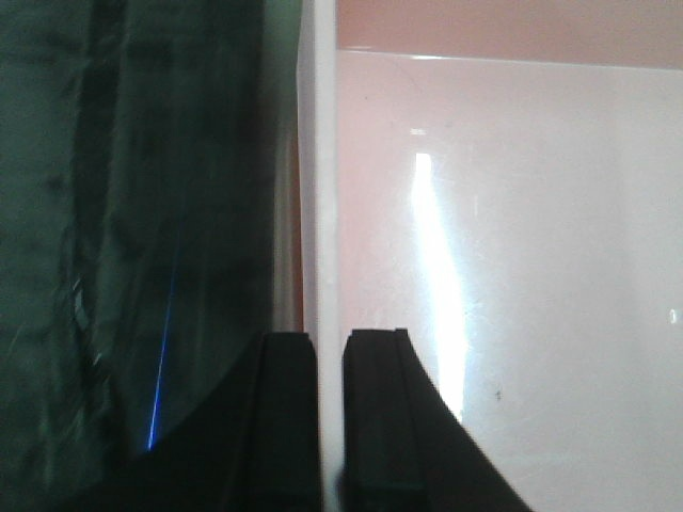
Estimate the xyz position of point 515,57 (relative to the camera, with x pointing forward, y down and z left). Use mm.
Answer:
(223, -73, -77)

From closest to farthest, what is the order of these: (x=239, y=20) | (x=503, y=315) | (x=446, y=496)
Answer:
(x=446, y=496)
(x=503, y=315)
(x=239, y=20)

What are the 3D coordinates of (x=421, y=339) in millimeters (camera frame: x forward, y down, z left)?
(202, 42, -34)

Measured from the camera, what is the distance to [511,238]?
0.21 m

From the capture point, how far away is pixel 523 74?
0.23 m

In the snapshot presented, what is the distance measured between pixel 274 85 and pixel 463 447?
0.20 meters

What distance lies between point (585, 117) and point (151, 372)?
208 millimetres

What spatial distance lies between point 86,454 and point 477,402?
0.15m

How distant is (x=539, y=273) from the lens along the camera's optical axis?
0.20 m

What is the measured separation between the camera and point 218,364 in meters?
0.21

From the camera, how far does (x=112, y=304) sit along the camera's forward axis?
212 mm

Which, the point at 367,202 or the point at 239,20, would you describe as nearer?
the point at 367,202

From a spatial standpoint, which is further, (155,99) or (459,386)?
(155,99)

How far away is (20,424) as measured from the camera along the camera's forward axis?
19.7cm

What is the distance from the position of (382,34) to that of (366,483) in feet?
0.60

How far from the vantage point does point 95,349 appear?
0.21m

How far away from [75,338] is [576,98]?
8.96 inches

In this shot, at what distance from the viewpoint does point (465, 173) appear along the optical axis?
215 millimetres

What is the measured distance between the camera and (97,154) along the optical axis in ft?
0.74

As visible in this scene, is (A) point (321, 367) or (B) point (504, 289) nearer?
(A) point (321, 367)

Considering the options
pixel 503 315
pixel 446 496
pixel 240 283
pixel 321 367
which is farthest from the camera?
pixel 240 283

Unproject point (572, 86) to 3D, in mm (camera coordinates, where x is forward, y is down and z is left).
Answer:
(226, -61, -102)

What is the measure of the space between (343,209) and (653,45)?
0.14 m
